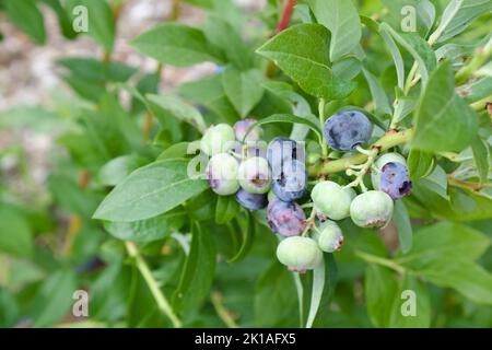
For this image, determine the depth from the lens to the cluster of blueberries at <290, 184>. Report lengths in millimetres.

302

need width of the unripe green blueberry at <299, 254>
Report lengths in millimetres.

13

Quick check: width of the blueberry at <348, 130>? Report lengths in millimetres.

14

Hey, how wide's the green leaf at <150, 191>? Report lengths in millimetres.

15

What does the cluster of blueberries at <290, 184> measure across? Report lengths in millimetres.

54

